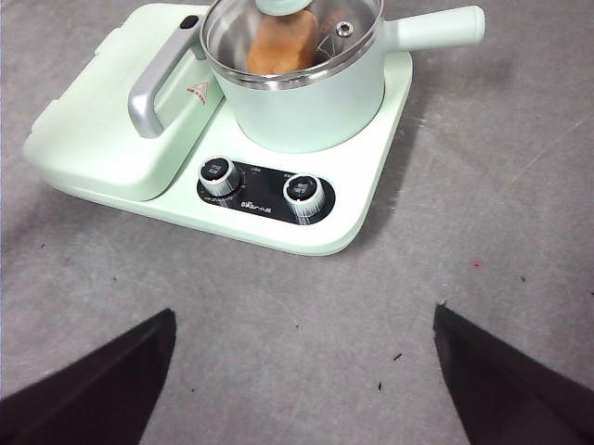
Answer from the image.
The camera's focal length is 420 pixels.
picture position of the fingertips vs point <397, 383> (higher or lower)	higher
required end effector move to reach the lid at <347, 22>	1.3 inches right, 3.9 inches up, 10.1 inches forward
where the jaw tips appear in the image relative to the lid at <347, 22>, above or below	below
